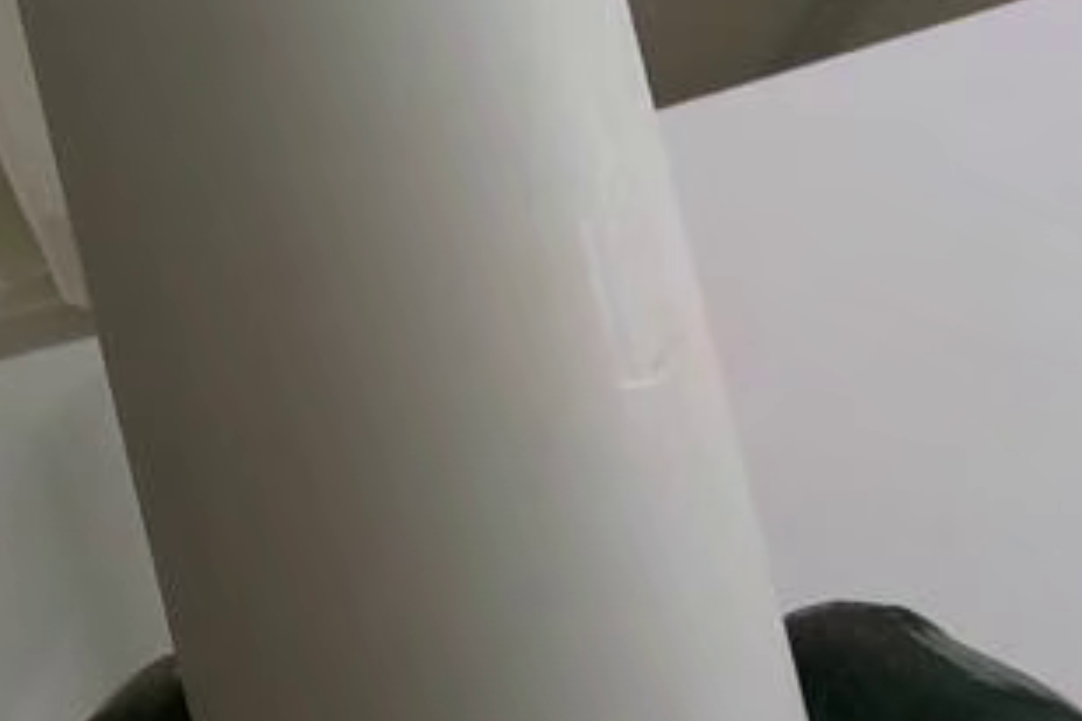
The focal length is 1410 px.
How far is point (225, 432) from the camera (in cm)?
7.0
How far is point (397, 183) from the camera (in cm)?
6.6
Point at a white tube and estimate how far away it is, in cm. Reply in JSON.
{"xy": [425, 418], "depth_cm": 6.6}
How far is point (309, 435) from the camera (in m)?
0.067
